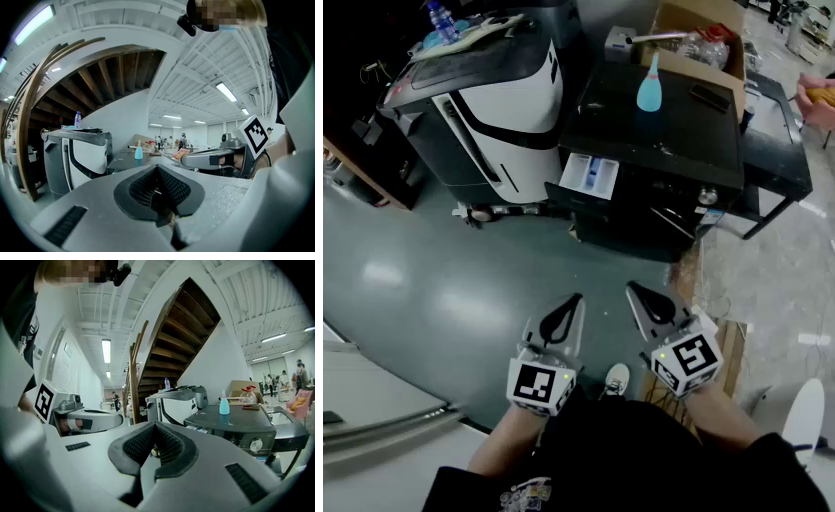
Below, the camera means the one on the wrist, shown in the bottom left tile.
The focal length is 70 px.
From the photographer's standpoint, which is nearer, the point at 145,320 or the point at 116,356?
the point at 145,320

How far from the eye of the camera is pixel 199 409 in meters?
1.268

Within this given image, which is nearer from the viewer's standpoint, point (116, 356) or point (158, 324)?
point (158, 324)

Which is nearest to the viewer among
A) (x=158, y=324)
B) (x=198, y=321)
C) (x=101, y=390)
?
(x=158, y=324)

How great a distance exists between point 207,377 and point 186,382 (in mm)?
614

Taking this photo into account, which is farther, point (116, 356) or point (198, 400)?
point (116, 356)

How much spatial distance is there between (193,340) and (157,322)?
91.6 centimetres

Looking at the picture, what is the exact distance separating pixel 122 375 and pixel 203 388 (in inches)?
177.26

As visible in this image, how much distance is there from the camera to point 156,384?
2.072 meters

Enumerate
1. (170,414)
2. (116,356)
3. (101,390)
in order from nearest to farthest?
(170,414) < (116,356) < (101,390)

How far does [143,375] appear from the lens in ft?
5.260

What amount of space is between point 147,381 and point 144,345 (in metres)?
0.976

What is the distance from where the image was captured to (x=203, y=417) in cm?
50.6

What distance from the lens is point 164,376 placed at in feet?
6.349

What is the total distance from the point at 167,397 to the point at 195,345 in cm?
158.2

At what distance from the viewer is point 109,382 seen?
15.079ft

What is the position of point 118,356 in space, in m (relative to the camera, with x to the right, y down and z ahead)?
(-1.481, -1.034, 2.545)

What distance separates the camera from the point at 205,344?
151.8cm

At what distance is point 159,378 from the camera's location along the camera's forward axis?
211.1 cm

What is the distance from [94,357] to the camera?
89.04 inches

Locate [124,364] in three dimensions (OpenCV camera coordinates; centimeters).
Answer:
(-147.2, -89.0, 304.1)

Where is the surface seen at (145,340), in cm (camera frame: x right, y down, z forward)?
(-29.6, -107.4, 162.5)

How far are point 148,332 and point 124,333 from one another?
631mm
